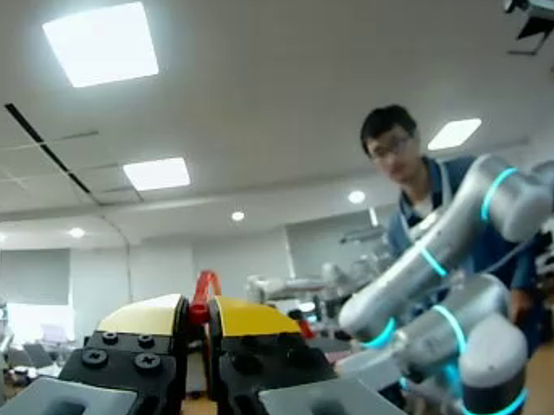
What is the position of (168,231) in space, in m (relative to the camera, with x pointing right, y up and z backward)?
(-1.601, -0.389, -4.958)

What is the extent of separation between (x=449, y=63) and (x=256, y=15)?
1.927m

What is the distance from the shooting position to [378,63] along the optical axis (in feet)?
7.978

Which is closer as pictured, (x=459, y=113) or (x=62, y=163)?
(x=62, y=163)

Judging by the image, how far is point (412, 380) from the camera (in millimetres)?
429

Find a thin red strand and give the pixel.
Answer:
(205, 289)

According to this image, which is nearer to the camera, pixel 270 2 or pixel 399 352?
pixel 399 352

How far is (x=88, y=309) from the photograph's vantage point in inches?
186.22

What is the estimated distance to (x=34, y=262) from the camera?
4.829 m

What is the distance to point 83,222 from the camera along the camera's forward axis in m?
3.986

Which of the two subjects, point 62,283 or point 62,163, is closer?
point 62,163

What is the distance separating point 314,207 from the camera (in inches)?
205.26

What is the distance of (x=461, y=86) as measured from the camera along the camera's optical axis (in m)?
3.039

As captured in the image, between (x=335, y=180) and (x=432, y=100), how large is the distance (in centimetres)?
170.7

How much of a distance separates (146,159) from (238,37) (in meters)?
1.610

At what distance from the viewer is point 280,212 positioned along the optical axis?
5065 millimetres

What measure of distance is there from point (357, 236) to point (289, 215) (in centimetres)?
231.1

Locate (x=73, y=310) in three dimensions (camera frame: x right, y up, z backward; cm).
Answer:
(-313.8, -181.6, -465.7)
